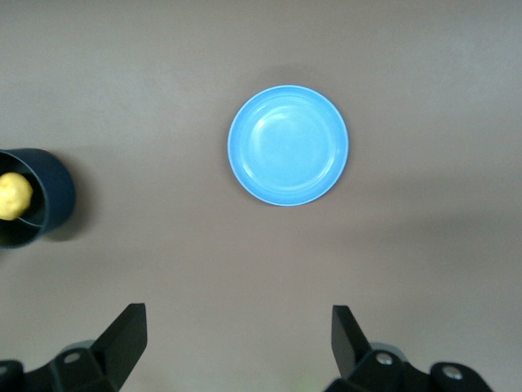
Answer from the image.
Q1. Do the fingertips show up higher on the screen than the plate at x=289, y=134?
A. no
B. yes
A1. A.

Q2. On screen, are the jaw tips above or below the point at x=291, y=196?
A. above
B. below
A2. B.

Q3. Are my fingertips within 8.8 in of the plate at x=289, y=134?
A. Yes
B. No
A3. B.

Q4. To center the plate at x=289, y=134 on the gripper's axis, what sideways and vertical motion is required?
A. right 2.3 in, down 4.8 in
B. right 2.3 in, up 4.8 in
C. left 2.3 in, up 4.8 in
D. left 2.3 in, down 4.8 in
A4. B.

